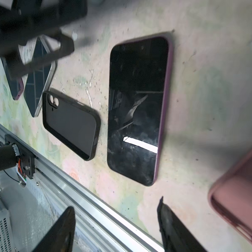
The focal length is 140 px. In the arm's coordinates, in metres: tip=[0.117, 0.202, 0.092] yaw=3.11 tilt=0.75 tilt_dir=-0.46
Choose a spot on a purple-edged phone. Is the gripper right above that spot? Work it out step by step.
Purple-edged phone: at (137, 109)
Spot straight below the gripper: (162, 170)
Offset right in the picture ≈ -0.027 m
Offset up in the picture ≈ 0.061 m
Picture right, in the arm's axes = (cos(yaw), sin(yaw)) = (cos(3.11), sin(3.11)) = (-1.000, 0.032)
Picture up, in the arm's axes = (-sin(yaw), cos(yaw)) = (-0.032, -1.000)
Move = offset right × picture right + offset up × picture up = -0.027 × (-1.000, 0.032) + 0.061 × (-0.032, -1.000) = (0.025, -0.062) m
New position = tip + move = (0.117, 0.202) + (0.025, -0.062) = (0.142, 0.140) m
Length of the move = √(0.025² + (-0.062)²) = 0.067 m
Lined up (within 0.02 m)? 0.067 ≥ 0.02, so no
